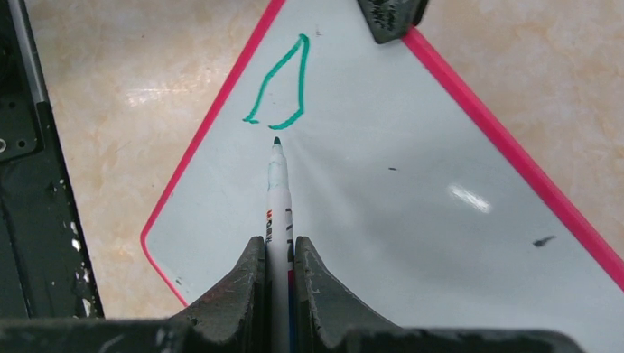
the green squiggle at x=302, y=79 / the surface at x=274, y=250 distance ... 9.0 centimeters
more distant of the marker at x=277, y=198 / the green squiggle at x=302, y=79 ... The green squiggle
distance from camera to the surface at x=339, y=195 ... 19.6 centimeters
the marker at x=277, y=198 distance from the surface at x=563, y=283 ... 11.5 centimeters
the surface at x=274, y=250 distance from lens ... 12.0 centimeters
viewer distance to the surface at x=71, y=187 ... 37.1 centimeters
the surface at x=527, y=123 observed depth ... 39.5 centimeters
